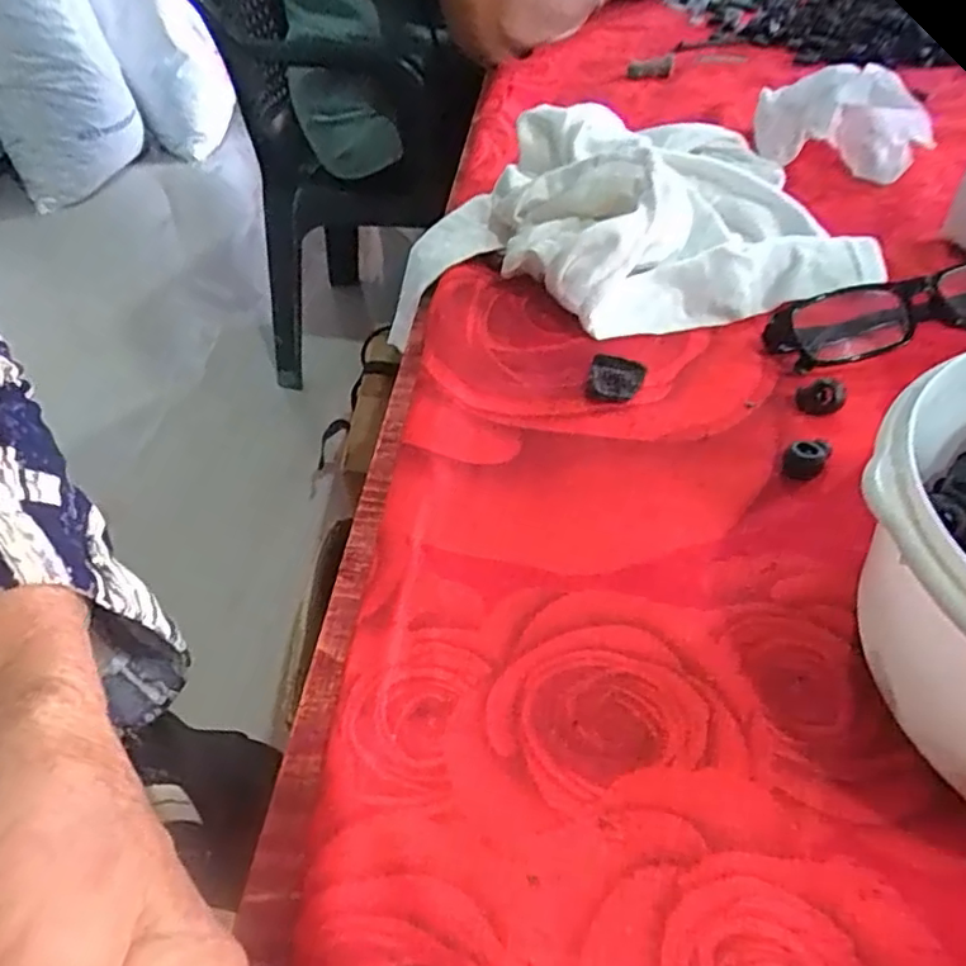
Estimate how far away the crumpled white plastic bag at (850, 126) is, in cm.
51.6
